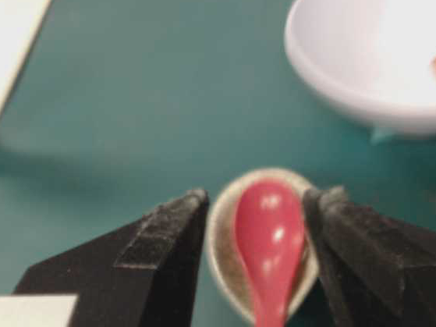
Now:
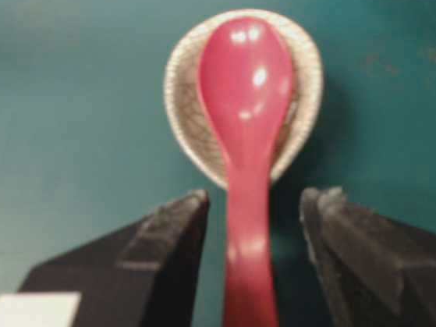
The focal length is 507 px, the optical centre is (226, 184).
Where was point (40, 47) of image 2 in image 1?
[118, 186]
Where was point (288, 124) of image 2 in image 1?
[301, 264]
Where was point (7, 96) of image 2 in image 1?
[93, 228]
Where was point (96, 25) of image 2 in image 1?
[160, 168]
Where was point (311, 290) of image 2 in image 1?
out of view
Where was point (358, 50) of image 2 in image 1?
[365, 193]
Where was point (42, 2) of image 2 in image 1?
[120, 148]
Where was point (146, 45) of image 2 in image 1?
[198, 186]
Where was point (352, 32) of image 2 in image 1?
[361, 176]
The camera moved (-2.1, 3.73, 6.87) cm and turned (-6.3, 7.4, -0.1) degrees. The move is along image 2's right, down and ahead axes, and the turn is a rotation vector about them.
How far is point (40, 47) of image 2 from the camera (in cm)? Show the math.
In image 1: (118, 186)
Lens distortion: small
Corrected for the turn = (118, 186) rotated by (6.3, -7.4, 0.1) degrees = (46, 129)
Shift in y = 129 − 47 = 82 px
Pixels from centre = 129 − 184 = -55 px
Depth = (focal length × move down − pixels from centre × move ahead) ÷ shift = (507 × 3.73 − (-55) × 6.87) ÷ 82 = (1891.11 − (-377.85)) ÷ 82 = 2268.96 ÷ 82 = 27.7 cm
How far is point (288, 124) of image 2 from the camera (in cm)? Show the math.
In image 1: (301, 264)
Lens distortion: small
Corrected for the turn = (301, 264) rotated by (6.3, -7.4, 0.1) degrees = (234, 207)
Shift in y = 207 − 124 = 83 px
Pixels from centre = 207 − 184 = 23 px
Depth = (focal length × move down − pixels from centre × move ahead) ÷ shift = (507 × 3.73 − 23 × 6.87) ÷ 83 = (1891.11 − 158.01) ÷ 83 = 1733.1 ÷ 83 = 20.9 cm
